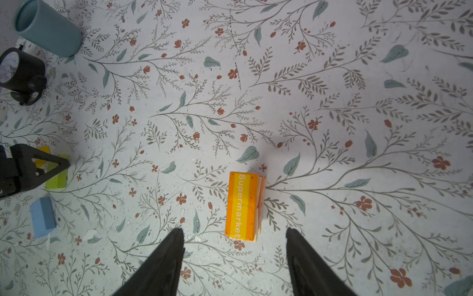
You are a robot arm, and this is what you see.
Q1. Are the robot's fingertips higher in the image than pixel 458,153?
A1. No.

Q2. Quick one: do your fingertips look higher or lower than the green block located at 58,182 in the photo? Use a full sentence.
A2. The fingertips are lower in the photo.

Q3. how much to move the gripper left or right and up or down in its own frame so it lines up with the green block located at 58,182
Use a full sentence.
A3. To line the gripper up with the green block located at 58,182 in its own frame, it should move 32.9 centimetres to the left and 11.2 centimetres down.

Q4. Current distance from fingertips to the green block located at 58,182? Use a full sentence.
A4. The straight-line distance between the gripper tips and the green block located at 58,182 is 39.6 centimetres.

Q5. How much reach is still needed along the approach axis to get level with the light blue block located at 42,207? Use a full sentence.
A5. The approach-axis offset between the TCP and the light blue block located at 42,207 is 16.7 centimetres.

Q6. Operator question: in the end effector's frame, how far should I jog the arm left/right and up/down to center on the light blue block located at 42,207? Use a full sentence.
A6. Aligning the claw with the light blue block located at 42,207 in the gripper's own frame takes 35.5 centimetres to the left and 14.8 centimetres down.

